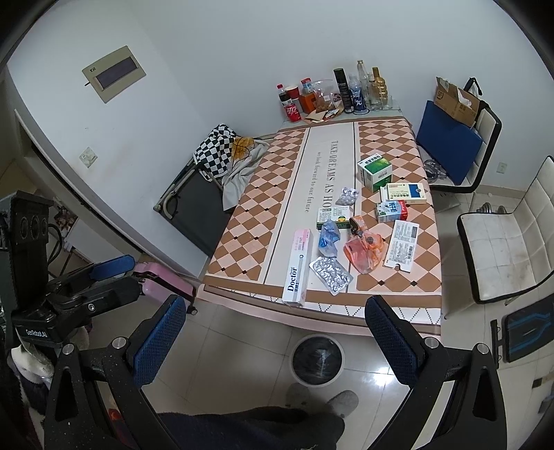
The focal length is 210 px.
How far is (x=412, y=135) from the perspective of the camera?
664 mm

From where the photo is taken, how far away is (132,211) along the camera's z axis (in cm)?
102.5

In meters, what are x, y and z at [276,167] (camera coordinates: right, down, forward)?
(0.003, -0.273, 0.844)

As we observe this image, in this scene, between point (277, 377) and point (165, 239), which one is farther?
point (165, 239)

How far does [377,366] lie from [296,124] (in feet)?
4.380

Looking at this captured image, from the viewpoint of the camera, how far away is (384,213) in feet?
1.642

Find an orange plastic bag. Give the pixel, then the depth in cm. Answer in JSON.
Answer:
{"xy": [364, 251], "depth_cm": 46.9}

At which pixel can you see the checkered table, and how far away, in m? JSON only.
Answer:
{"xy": [263, 208], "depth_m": 0.729}

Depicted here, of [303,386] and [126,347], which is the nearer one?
[126,347]

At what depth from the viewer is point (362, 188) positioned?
2.007 ft

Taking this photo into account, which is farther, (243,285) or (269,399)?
(269,399)

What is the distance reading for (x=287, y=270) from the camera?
55.5 cm

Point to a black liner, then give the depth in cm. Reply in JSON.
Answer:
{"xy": [318, 358], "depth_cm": 93.7}

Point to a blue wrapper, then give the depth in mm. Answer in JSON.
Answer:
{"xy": [328, 238], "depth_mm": 501}

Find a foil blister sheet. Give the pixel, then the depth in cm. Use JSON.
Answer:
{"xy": [331, 272], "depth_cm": 50.0}

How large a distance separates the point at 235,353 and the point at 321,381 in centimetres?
61.9

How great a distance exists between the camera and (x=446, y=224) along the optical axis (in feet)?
3.622

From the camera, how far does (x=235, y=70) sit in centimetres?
98.7

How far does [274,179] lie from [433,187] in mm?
796

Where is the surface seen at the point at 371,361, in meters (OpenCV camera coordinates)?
(0.490, 0.658, 0.871)

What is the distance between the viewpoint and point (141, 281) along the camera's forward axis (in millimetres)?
1128

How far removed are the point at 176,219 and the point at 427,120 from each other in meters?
1.615
